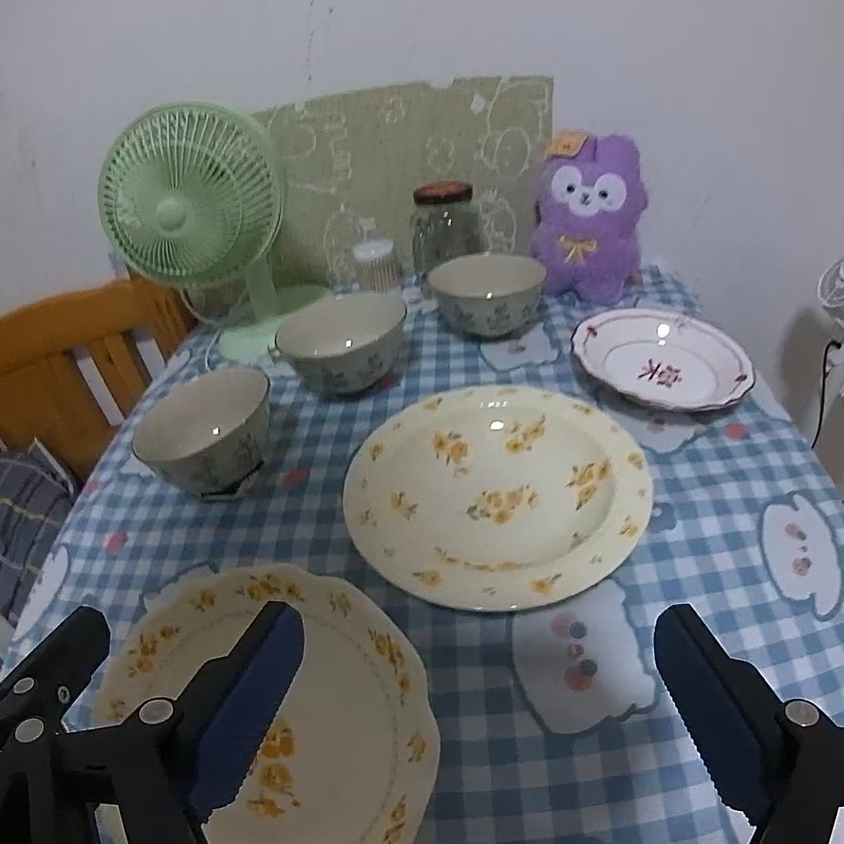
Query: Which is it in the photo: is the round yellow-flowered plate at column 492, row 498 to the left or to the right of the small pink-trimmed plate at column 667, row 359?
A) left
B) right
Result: A)
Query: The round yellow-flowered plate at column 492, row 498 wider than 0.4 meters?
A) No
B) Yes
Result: A)
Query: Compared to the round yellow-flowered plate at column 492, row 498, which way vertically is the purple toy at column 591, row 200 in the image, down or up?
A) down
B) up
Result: B)
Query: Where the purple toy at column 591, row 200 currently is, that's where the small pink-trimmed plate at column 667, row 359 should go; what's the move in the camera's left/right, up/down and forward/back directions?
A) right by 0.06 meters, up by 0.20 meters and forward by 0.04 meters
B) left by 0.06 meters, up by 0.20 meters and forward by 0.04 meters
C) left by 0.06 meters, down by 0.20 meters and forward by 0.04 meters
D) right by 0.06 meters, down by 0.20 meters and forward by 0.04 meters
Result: B)
